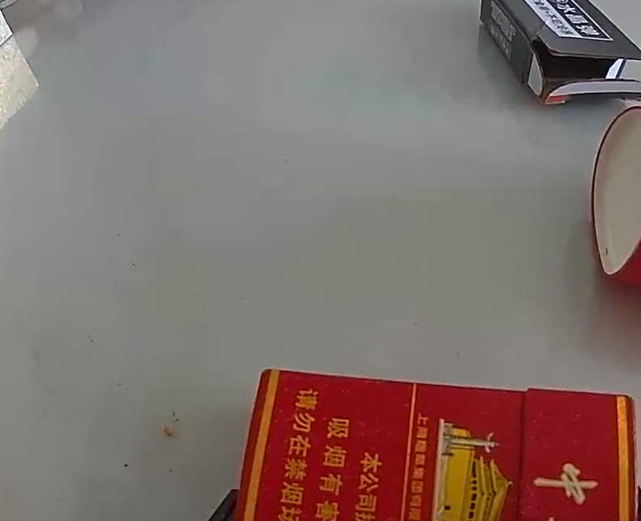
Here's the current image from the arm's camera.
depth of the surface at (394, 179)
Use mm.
178 mm
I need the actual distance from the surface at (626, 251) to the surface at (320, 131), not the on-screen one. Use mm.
129 mm
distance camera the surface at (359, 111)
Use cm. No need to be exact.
21 cm
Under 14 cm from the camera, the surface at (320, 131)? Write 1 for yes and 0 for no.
0
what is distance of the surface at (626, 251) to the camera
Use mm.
118 mm
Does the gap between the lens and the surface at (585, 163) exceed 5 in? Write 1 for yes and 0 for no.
1
